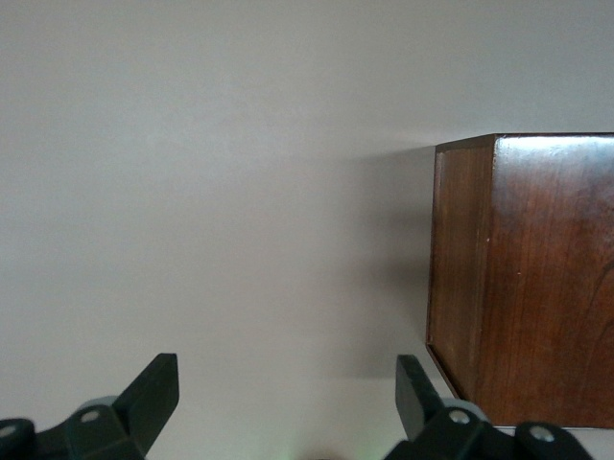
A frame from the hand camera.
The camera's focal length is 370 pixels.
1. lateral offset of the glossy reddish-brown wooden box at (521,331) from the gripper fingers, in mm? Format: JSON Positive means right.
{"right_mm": 249}
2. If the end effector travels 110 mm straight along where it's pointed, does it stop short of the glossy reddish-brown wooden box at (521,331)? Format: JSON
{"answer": true}
